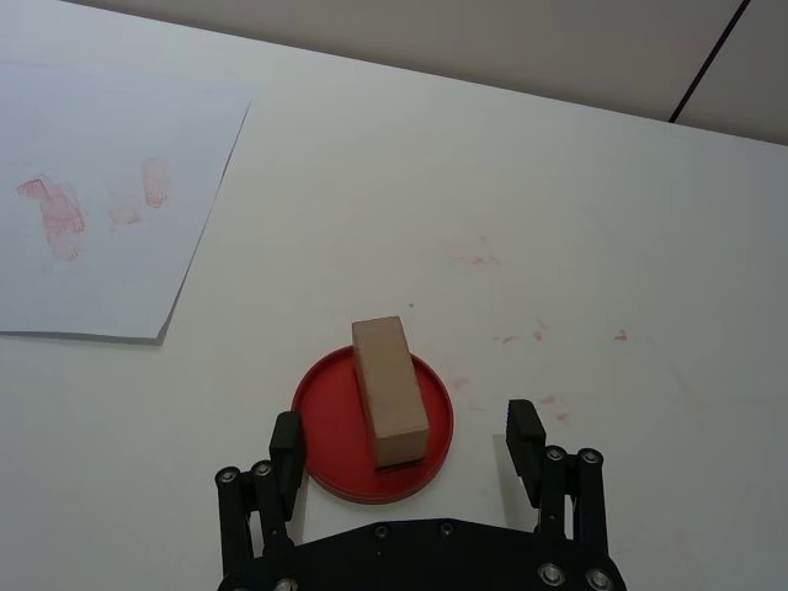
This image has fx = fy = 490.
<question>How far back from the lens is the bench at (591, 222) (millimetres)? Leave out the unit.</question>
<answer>287</answer>
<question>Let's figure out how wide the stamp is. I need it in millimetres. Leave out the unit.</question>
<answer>20</answer>
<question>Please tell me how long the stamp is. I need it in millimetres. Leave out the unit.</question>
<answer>55</answer>
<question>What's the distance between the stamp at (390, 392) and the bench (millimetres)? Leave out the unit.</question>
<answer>184</answer>
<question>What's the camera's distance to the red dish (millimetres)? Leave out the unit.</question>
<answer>192</answer>
